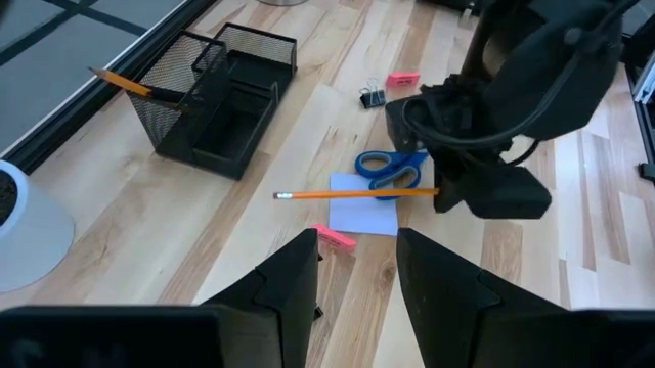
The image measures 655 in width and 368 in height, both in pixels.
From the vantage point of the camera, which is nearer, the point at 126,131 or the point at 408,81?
the point at 126,131

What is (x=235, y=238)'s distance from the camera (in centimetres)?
34.5

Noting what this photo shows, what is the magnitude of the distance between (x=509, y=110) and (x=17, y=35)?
2358 millimetres

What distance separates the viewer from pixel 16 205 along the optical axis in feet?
0.847

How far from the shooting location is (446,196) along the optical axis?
1.150 feet

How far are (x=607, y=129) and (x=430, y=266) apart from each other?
622 mm

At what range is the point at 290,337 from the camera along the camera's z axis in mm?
66

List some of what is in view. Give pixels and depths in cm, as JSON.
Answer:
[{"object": "wooden pencil", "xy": [353, 192], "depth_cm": 38.4}, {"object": "blue-handled scissors", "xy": [392, 170], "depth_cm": 40.8}]

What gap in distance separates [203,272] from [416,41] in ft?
1.657

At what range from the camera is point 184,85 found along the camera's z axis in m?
0.382

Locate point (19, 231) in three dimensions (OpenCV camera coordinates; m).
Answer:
(-0.246, 0.035, 0.261)

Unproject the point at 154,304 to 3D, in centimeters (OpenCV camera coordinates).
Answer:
(-16.1, 10.7, 30.1)

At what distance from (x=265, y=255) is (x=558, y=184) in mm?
398

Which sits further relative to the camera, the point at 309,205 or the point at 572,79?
the point at 309,205

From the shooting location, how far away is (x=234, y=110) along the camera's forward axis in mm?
427

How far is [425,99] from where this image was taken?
0.292 m

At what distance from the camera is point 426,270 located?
0.259ft

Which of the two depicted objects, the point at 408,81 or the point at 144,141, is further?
the point at 408,81
